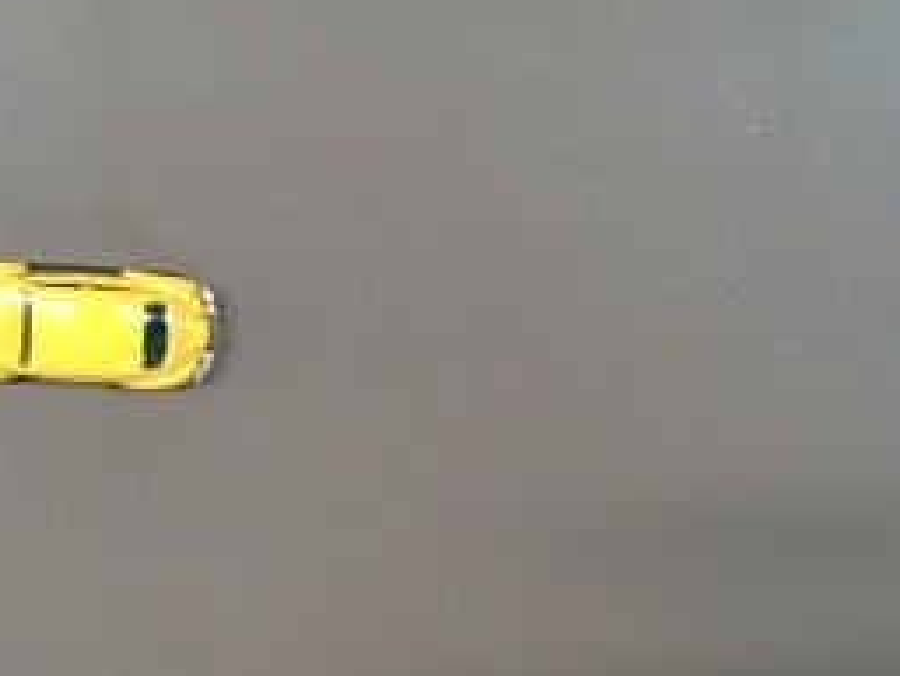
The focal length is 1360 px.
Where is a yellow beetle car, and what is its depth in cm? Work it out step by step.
Location: (8, 320)
Edges: (71, 379), (78, 267)
Size in the image = √((78 - 71)² + (379 - 267)²) = 112 px
True size ≈ 4.3 cm
Depth = focal length · true size / size in the image = 1360 · 4.3 / 112 = 52.2 cm
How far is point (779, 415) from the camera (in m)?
0.558
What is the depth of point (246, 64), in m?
0.534
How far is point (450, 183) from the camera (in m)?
0.542
